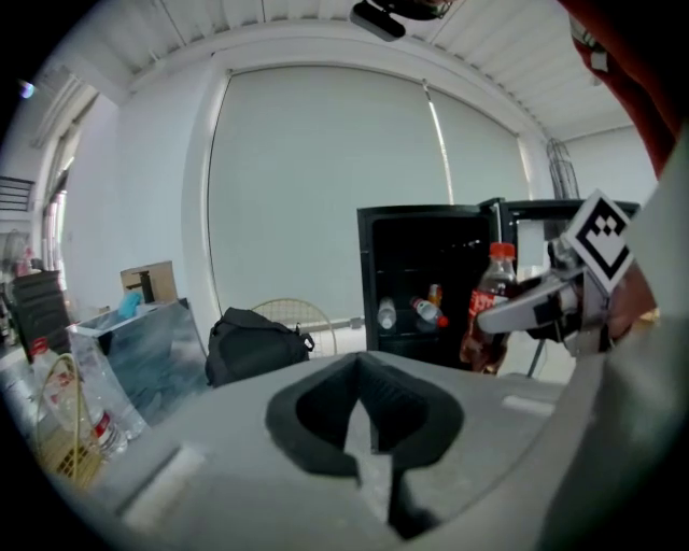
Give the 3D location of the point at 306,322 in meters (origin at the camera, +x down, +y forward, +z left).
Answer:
(0.312, 0.953, 0.271)

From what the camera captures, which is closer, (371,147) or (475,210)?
(475,210)

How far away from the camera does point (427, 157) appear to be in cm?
100.9

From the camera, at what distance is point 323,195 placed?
0.918m

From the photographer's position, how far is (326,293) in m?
1.005

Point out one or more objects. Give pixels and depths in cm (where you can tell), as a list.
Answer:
- black bag [253, 344]: 51.2 cm
- open black fridge [419, 230]
- bottle [487, 302]: 15.1 cm

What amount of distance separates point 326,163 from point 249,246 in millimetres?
700

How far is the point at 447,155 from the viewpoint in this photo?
1037 millimetres

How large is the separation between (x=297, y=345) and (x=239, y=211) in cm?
84.4

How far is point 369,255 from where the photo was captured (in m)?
0.394

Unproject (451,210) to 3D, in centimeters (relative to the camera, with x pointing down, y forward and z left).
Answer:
(-15.3, 35.2, -25.1)

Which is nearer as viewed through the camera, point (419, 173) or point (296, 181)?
point (296, 181)

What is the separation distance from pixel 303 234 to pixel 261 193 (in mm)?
364

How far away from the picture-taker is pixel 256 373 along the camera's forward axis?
16.49 inches

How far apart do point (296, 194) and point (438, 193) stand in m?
1.005

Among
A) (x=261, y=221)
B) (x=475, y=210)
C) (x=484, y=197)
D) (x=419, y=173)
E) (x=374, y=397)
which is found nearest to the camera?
(x=374, y=397)

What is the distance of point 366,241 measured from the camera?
1.283ft

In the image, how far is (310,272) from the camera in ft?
3.183
